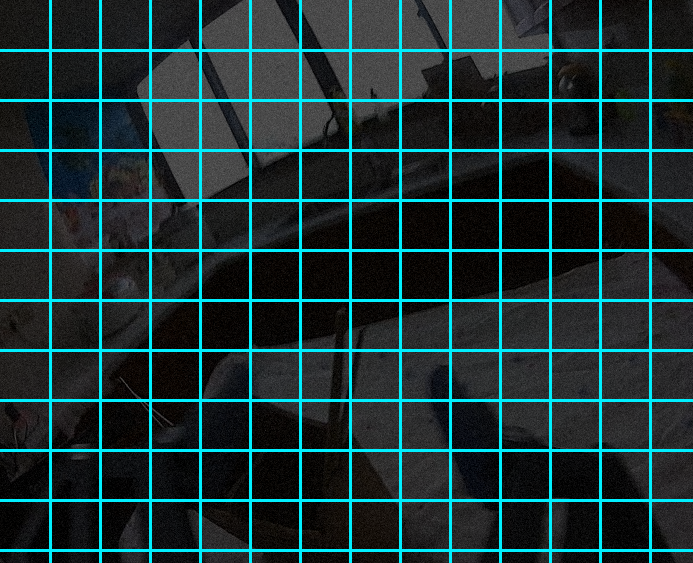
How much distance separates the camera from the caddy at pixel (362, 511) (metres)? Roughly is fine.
Approximately 0.2 metres.
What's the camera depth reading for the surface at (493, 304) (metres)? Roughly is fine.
Approximately 0.4 metres.
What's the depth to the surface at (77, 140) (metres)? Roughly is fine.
Approximately 1.4 metres.
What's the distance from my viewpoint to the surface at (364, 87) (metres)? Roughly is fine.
Approximately 1.6 metres.
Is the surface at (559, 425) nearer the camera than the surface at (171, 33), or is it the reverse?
The surface at (559, 425).
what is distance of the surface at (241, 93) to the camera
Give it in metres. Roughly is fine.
Approximately 1.7 metres.
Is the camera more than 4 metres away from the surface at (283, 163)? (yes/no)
No.
